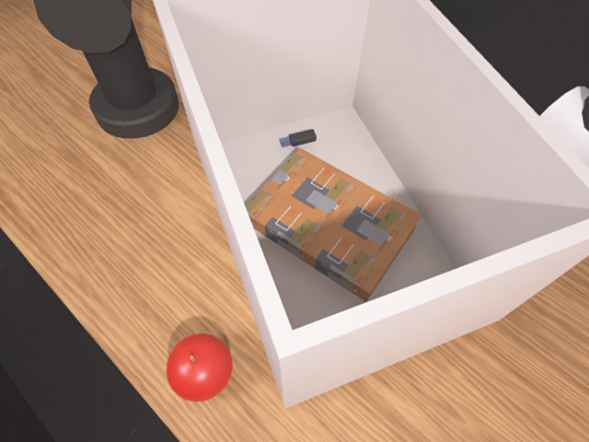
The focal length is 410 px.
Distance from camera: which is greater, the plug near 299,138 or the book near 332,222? The plug.
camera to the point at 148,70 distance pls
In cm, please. 58 cm.
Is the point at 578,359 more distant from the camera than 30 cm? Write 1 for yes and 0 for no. 1
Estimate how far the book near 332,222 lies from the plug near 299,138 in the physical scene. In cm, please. 15 cm.
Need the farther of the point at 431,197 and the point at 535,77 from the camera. The point at 535,77.
